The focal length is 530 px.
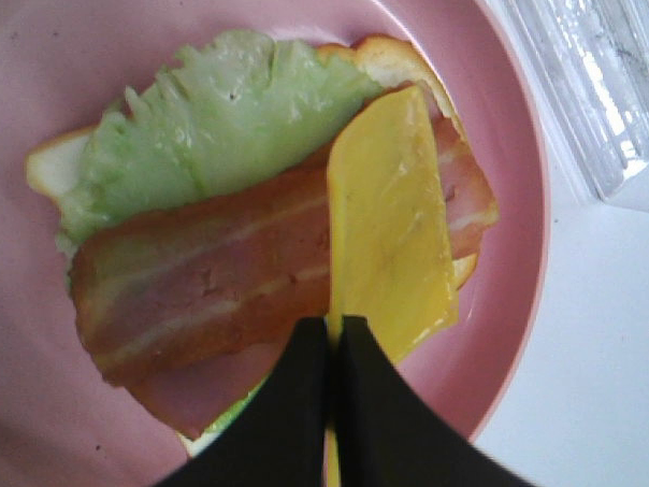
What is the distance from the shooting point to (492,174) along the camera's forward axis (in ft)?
0.662

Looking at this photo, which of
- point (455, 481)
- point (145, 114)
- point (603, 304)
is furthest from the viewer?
point (603, 304)

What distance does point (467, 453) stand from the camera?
70 millimetres

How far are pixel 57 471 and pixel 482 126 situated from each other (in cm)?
18.0

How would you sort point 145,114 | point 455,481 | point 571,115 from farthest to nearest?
1. point 571,115
2. point 145,114
3. point 455,481

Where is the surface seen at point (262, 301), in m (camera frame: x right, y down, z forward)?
(-0.018, 0.017, 0.157)

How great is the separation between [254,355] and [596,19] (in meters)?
0.172

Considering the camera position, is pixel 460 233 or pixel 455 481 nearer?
pixel 455 481

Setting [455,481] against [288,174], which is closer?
[455,481]

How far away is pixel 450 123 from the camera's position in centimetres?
17.6

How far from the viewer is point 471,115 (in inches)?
7.76

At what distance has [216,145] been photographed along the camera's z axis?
150 millimetres

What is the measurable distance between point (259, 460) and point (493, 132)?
162 mm

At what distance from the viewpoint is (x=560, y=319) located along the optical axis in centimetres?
24.9

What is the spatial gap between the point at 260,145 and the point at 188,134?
0.021 metres

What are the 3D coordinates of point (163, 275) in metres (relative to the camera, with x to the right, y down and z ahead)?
(-0.044, 0.009, 0.148)

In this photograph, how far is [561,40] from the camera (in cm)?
22.7

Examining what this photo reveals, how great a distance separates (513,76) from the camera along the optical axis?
0.185m

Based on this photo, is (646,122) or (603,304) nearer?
(646,122)

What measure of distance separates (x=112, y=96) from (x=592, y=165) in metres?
0.206

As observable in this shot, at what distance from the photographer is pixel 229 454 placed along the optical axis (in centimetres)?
7.0

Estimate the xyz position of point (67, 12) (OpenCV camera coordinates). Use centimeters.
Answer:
(-7.4, -6.7, 15.2)

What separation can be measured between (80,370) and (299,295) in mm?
72
